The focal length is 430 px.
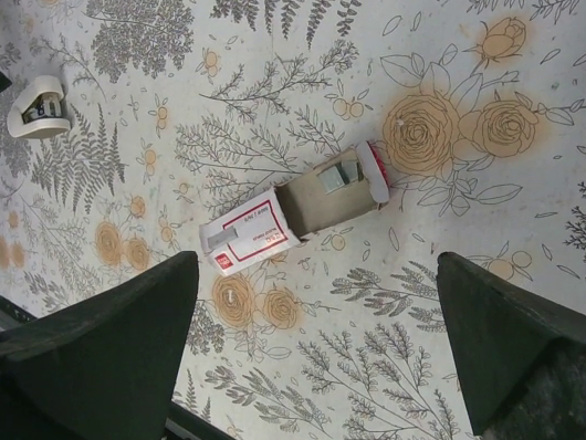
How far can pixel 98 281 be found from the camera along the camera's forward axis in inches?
15.88

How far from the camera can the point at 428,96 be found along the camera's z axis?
21.0 cm

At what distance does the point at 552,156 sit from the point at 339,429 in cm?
19.9

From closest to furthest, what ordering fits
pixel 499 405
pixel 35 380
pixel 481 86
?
pixel 35 380 < pixel 499 405 < pixel 481 86

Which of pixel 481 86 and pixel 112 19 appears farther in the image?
pixel 112 19

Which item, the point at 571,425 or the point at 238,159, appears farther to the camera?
the point at 238,159

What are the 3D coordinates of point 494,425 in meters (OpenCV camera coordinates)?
(0.047, 0.048, 0.099)

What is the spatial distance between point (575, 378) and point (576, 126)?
147mm

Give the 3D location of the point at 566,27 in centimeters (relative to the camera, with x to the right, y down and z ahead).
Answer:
(11.5, -8.1, 17.2)

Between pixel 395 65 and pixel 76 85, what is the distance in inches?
11.61

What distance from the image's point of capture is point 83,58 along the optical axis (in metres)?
0.372

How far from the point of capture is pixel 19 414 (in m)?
0.065

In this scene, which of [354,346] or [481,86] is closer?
[481,86]

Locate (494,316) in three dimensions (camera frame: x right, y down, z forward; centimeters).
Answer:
(4.7, 2.2, 9.8)

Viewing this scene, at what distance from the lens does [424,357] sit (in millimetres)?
230

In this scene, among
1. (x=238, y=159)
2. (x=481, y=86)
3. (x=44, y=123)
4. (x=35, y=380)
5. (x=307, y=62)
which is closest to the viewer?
(x=35, y=380)

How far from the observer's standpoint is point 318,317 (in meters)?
0.267

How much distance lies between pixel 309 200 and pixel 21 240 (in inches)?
14.86

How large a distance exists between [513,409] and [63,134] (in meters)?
0.424

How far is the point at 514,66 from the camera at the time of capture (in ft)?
0.608

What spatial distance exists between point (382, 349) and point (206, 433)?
0.184 meters

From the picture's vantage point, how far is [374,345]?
0.247 meters

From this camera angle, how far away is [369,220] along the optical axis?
238 mm
